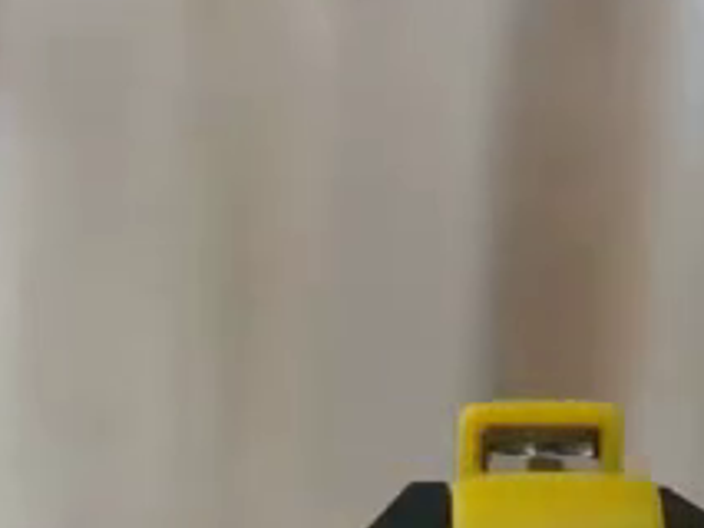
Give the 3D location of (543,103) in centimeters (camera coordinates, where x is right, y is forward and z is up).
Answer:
(5.0, 27.8, 4.1)

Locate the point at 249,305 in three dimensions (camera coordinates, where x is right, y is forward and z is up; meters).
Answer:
(-0.027, 0.298, -0.012)

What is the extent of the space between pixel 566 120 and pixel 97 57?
0.131 m

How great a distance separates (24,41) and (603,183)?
0.165 meters

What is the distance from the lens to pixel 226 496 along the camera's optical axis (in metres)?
0.300

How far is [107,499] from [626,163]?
0.565 ft

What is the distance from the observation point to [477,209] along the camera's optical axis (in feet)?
0.927

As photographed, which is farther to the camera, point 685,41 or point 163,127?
point 163,127

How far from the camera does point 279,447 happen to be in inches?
11.65

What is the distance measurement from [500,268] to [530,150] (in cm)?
3.2

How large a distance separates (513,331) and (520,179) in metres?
0.040

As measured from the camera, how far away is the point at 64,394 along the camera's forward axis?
312 mm

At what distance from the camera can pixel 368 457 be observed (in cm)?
29.0

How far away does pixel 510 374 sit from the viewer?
0.280m

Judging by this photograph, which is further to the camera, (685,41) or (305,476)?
(305,476)

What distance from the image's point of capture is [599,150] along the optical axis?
275mm

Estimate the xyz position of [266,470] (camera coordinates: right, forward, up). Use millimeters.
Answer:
(-23, 297, -58)

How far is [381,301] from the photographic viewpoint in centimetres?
28.9

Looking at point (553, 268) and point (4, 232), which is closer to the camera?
point (553, 268)

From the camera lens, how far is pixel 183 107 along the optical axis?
11.93 inches

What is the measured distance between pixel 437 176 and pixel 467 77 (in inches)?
1.05
